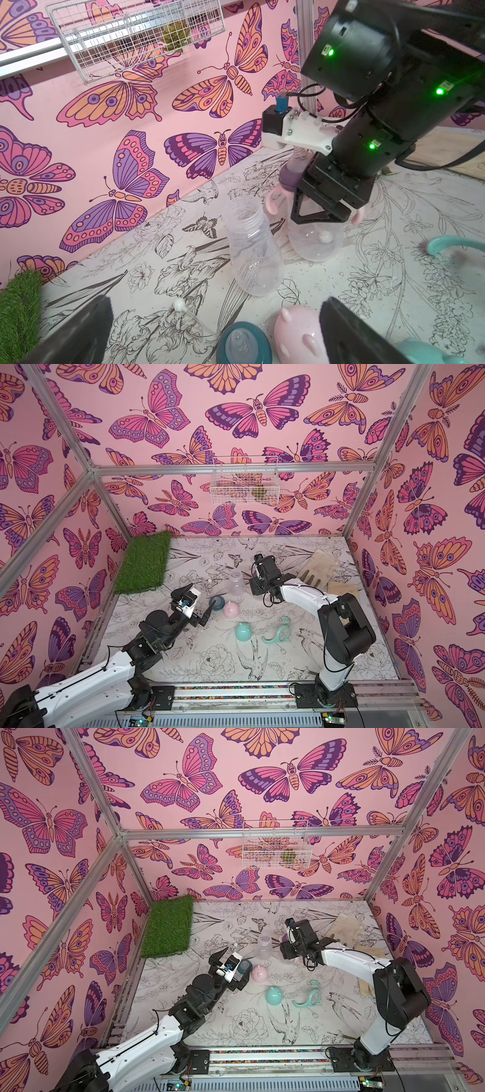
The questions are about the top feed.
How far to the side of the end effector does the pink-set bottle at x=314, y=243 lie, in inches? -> Right 5.8 inches
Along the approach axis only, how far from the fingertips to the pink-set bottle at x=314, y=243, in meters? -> Approximately 0.192 meters
